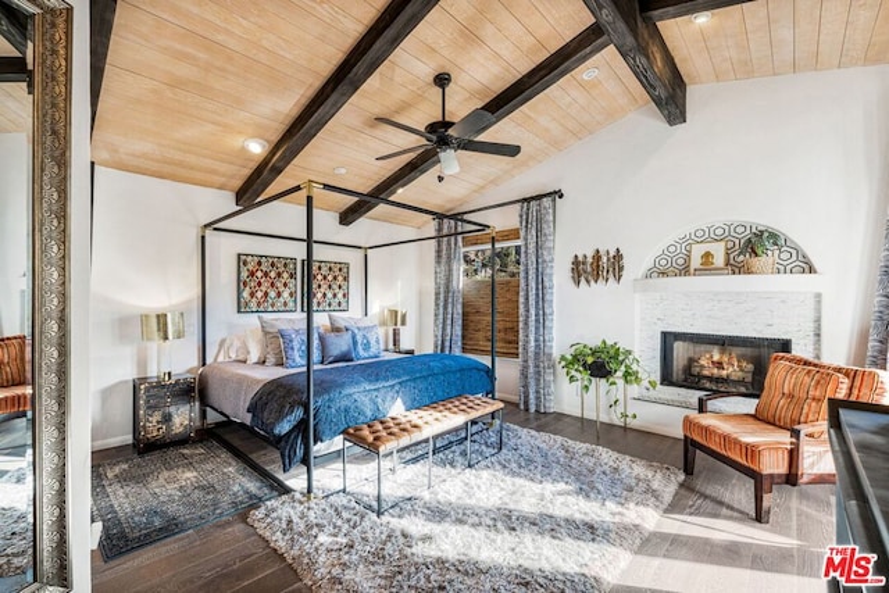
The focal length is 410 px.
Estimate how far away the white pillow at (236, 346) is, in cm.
430.9
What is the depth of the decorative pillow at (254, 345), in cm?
421.1
